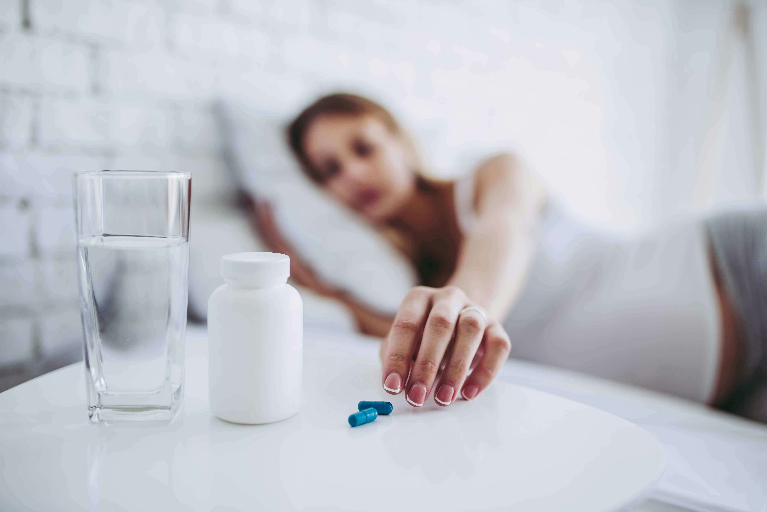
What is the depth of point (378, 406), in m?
0.434
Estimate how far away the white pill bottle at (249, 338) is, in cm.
38.5
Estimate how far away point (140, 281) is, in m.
0.389
